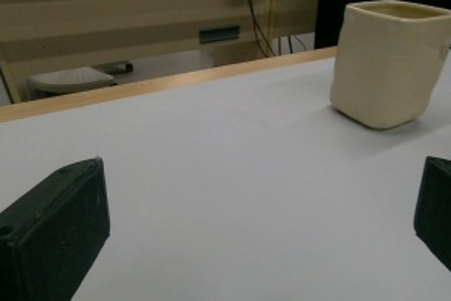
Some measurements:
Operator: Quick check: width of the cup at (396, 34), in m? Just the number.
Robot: 0.097
